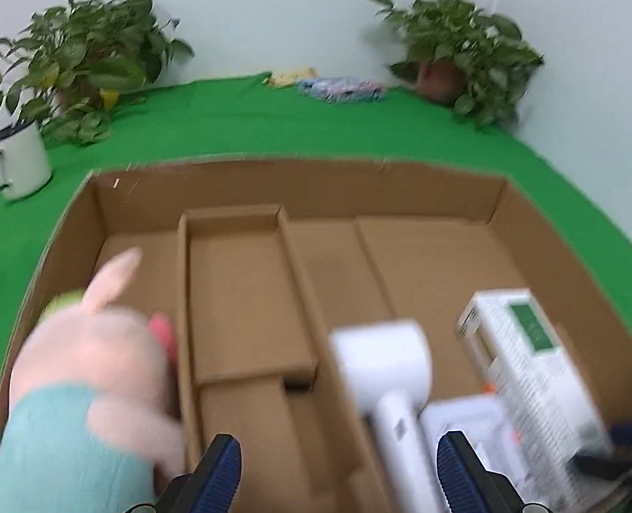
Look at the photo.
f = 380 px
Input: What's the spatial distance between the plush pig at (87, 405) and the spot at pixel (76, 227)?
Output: About 0.212 m.
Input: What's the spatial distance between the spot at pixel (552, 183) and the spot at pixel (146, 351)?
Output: About 0.792 m.
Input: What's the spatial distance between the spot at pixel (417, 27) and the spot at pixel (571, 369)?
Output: About 0.891 m.
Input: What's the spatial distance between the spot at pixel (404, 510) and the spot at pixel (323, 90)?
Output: About 0.828 m.
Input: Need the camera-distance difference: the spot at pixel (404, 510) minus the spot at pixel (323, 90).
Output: About -0.644 m.
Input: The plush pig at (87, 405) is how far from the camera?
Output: About 0.126 m.
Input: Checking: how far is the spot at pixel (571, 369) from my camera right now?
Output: About 0.234 m.
